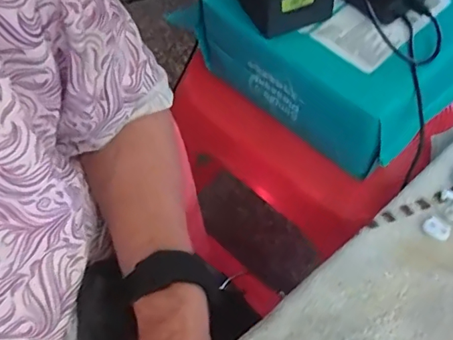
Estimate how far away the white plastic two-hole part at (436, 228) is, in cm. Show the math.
Edges: (423, 222), (450, 235)
Physical size ≈ 2.5 cm
Size in pixels = √((450 − 423)² + (235 − 222)²) = 30 px
Focal length ≈ 500 px
Depth = focal length × physical size / size in pixels = 500 × 2.5 / 30 = 41.7 cm
